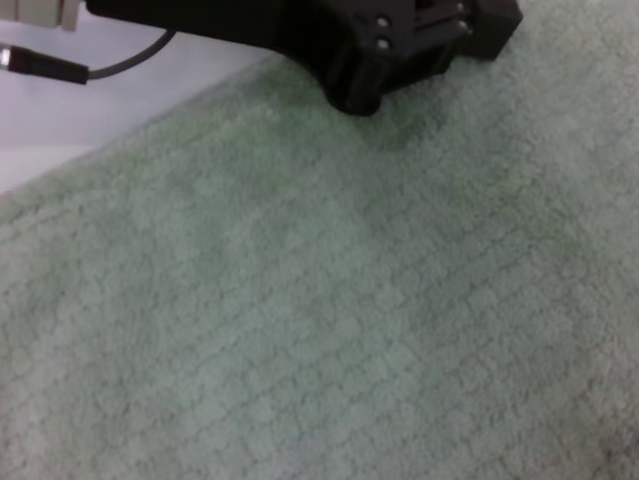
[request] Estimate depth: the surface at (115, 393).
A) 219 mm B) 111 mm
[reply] A
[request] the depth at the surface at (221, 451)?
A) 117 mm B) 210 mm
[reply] B
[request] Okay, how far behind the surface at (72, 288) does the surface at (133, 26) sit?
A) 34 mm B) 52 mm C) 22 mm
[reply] B
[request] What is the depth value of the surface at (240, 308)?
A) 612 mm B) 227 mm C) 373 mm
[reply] B
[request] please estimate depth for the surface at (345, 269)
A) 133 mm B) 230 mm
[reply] B
